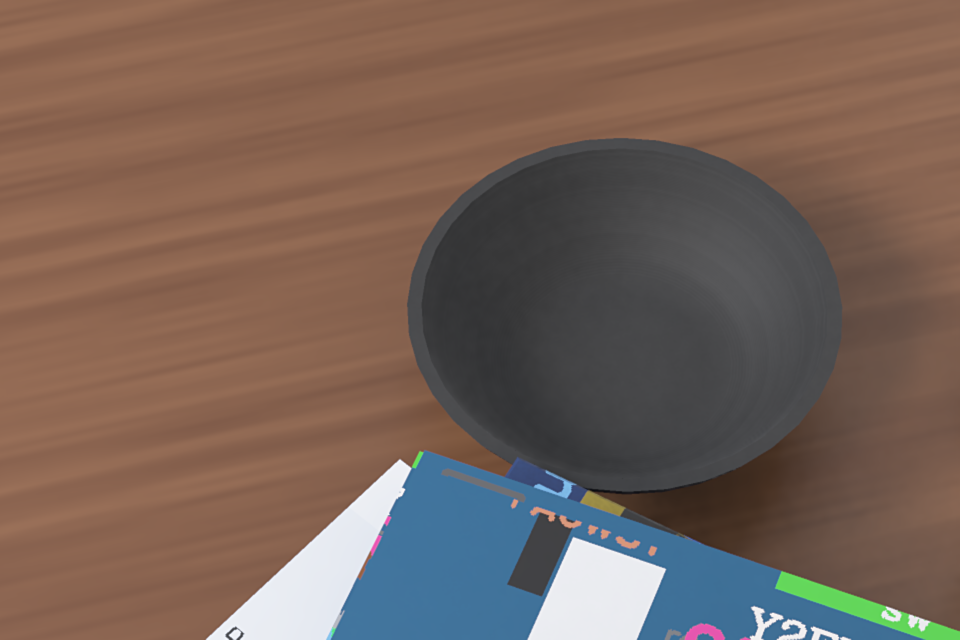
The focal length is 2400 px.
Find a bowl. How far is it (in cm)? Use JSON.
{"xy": [625, 314], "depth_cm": 52.2}
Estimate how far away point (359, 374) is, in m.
0.52
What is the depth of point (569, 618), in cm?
41.6
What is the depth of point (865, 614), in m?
0.41
